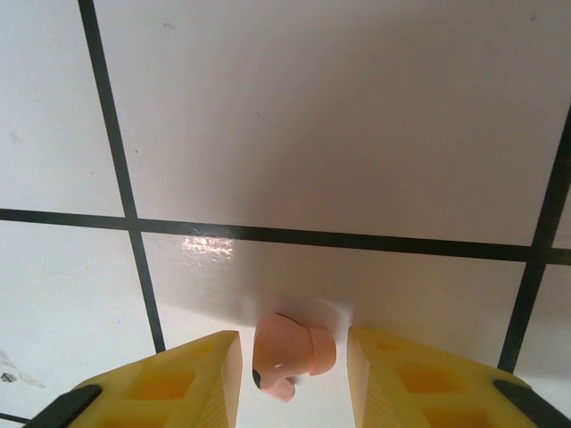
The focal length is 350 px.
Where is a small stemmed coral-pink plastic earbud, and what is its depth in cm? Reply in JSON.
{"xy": [290, 349], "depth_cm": 8.9}
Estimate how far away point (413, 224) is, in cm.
8.0
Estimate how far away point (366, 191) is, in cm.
7.9
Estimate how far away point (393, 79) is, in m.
0.069
